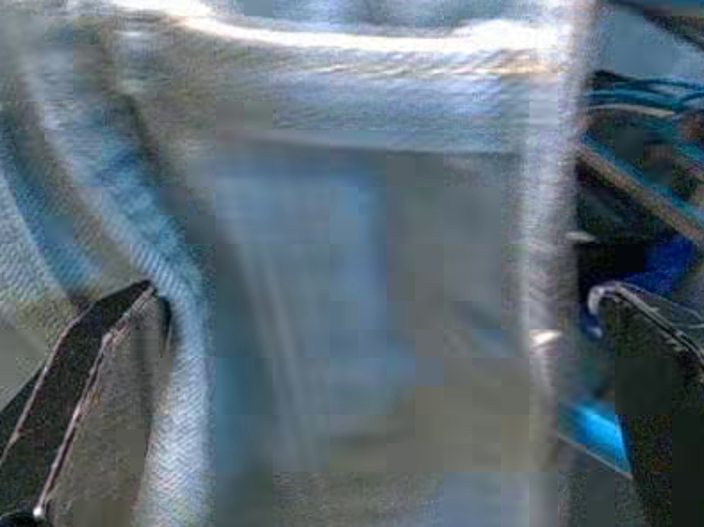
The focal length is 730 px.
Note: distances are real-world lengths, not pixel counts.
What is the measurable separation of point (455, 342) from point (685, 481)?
0.035 metres

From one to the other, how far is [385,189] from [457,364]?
2.9 cm

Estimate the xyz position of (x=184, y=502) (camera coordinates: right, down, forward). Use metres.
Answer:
(-0.026, 0.037, 0.114)

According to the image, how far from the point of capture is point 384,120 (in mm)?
96

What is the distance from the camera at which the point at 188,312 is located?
108mm

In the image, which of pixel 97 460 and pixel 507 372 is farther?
pixel 507 372

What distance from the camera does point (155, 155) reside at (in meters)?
0.102

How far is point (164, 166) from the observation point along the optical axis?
0.102 metres

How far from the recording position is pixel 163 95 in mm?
103

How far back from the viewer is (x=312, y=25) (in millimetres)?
96

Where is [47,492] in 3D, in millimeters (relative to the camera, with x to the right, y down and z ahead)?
(-29, 22, 69)

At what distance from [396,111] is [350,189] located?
0.47 inches

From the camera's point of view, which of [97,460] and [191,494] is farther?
[191,494]

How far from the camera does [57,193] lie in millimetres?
106

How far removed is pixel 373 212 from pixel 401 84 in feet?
0.059

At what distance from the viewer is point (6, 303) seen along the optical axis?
0.110 metres

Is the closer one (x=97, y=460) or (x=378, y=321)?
(x=97, y=460)

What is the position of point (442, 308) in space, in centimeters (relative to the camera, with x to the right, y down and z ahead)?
(1.3, 0.7, 10.6)

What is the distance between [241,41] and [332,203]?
0.99 inches

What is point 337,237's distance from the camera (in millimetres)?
101
